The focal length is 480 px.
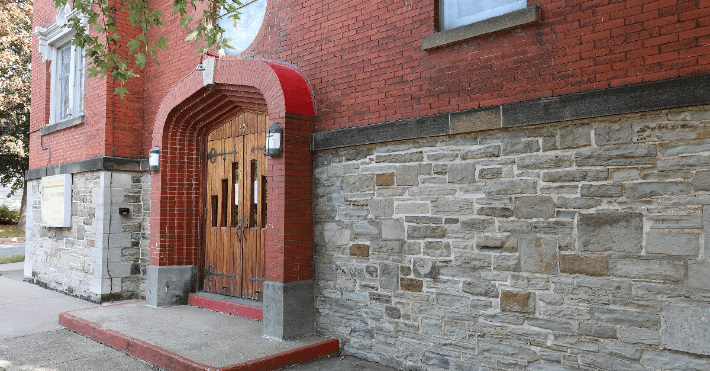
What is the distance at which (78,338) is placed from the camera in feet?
21.4

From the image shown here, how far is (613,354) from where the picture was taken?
12.4 feet

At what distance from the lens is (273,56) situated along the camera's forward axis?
684cm

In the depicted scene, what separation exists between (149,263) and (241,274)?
1.79 m

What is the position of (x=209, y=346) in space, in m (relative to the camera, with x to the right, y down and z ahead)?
(-1.62, 1.80, 5.41)

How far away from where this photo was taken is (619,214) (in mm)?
3795

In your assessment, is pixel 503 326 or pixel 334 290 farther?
pixel 334 290

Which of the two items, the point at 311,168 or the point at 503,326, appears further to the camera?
the point at 311,168

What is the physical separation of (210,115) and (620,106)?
6.05 meters

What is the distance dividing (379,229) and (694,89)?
3.15 m

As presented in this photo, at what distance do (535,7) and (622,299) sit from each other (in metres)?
2.54

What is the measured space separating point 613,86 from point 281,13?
4482mm

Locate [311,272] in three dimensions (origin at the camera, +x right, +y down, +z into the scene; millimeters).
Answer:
(-540, 1080, 6012)

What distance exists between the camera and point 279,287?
5727 millimetres

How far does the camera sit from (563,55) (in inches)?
163

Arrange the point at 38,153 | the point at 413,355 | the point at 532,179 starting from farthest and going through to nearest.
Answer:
the point at 38,153
the point at 413,355
the point at 532,179

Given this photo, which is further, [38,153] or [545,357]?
[38,153]

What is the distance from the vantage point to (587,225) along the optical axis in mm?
3947

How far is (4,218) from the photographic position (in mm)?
27969

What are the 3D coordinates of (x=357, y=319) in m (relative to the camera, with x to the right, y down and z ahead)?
(0.03, 1.54, 5.56)

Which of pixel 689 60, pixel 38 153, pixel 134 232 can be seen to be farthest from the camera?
pixel 38 153

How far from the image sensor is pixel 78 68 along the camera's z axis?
10133mm

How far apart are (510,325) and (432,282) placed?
886 mm
